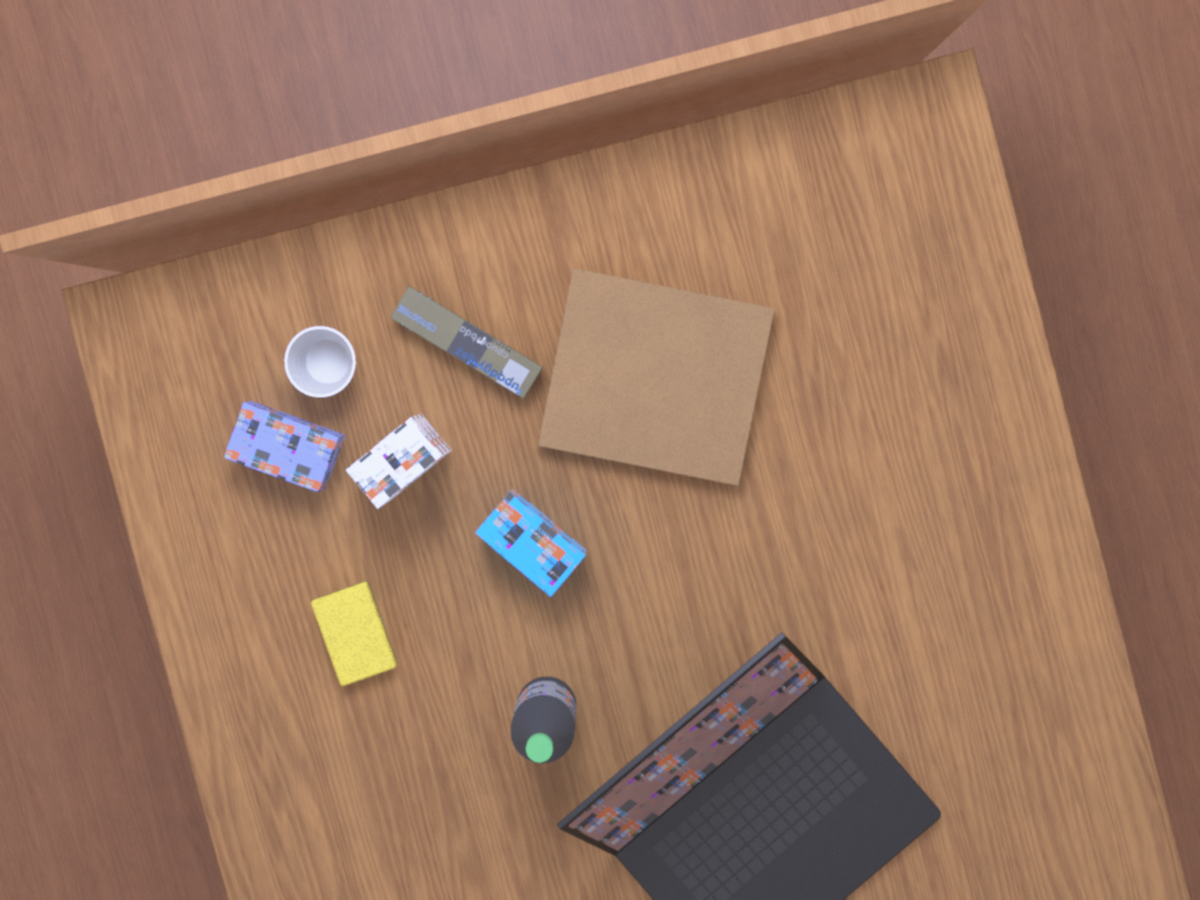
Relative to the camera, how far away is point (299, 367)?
269.9 centimetres

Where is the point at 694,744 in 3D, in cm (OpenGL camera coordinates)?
(11.4, -35.6, -262.0)

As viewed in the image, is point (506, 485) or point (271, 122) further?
point (271, 122)

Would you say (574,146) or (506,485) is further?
(574,146)

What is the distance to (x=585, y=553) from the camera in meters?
2.69

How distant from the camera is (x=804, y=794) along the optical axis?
2741mm

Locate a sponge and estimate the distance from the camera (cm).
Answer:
[354, 633], 272.0 cm

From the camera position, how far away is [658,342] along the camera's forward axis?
269.7cm

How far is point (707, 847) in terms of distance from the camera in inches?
108.00

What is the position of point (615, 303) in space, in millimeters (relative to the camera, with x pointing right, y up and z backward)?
(19, 182, -2695)

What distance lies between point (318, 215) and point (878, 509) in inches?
36.37

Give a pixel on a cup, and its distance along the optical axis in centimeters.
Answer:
[319, 361], 272.7 centimeters

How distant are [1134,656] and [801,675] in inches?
38.40

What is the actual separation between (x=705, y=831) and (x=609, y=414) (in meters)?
0.54

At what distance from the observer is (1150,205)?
3410 millimetres

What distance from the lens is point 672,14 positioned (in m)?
3.40

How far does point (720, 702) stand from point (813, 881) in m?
0.33

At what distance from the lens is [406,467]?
258.2cm

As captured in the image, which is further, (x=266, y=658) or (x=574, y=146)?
(x=574, y=146)
